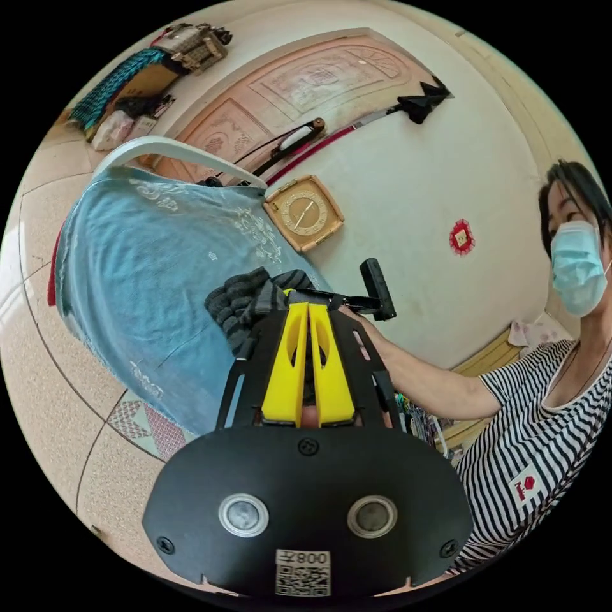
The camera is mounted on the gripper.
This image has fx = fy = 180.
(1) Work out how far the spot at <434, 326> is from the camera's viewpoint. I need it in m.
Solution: 1.405 metres
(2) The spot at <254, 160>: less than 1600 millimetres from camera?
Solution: yes
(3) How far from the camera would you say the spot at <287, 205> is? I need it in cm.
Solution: 97.2 centimetres
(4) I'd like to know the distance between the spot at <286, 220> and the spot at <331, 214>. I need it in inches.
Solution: 11.7 inches
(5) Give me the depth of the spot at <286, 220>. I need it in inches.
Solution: 39.5 inches
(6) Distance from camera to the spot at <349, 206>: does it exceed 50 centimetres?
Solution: yes
